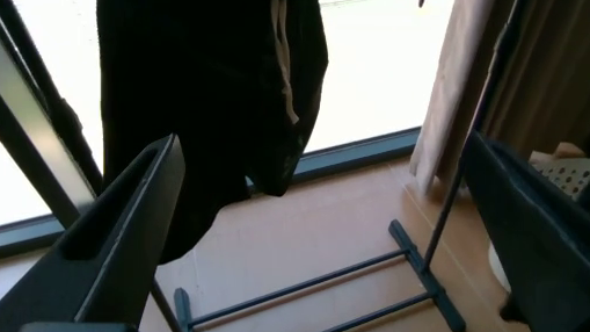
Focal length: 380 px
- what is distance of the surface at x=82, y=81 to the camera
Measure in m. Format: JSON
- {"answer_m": 1.14}
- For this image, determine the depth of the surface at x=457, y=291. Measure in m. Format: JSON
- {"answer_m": 1.19}
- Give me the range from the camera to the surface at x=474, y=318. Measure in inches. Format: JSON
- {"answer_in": 45}
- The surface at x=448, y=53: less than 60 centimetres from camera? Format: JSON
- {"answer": false}
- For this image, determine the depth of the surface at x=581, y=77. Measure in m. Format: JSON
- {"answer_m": 1.29}
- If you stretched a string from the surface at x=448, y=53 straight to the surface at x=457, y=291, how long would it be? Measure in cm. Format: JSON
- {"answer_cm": 74}
